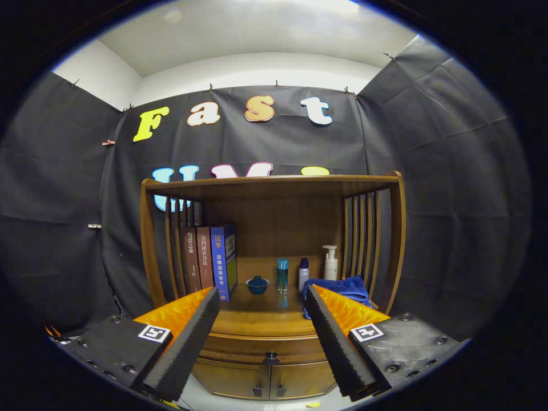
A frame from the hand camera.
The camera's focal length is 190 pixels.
[INFO] the spot at pixel (306, 215) observed depth: 69.0 centimeters.
[INFO] the spot at pixel (291, 131) camera range: 102.2 centimeters.
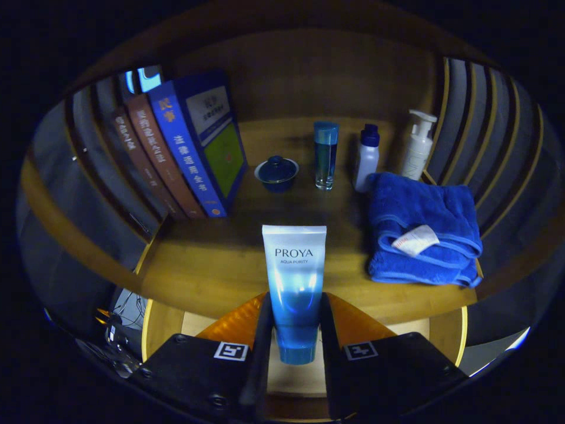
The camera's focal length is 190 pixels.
[INFO] the spot at pixel (316, 272) observed depth: 11.1 centimeters.
[INFO] the spot at pixel (460, 265) camera range: 15.9 centimeters.
